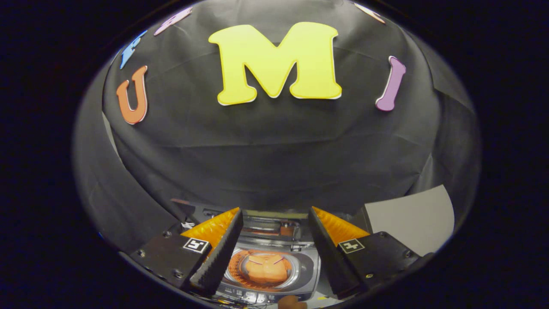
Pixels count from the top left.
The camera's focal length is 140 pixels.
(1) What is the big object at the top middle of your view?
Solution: A yellow letter M
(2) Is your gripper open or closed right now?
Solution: My gripper is open.
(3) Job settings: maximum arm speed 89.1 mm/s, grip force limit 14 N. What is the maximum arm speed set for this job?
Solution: The maximum arm speed is 89.1 mm/s.
(4) Which is at less depth: the point at (318, 232) or the point at (392, 132)?
Solution: point at (318, 232)
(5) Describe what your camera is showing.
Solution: A fisheye view shows colorful letters on black cloth, with two gripper fingers at the bottom and a clear container holding a round, orange-brown item between them.
(6) What's the distance to the black cloth wall located at (274, 159) from the camera position (centimeters)? Leave out the unit.
Solution: 49.8
(7) Quick one: depth of the point at (319, 240) (centimeters)? Leave out the unit.
Solution: 9.7
(8) Quick one: depth of the point at (166, 194) (centimeters)? Leave out the unit.
Solution: 69.8
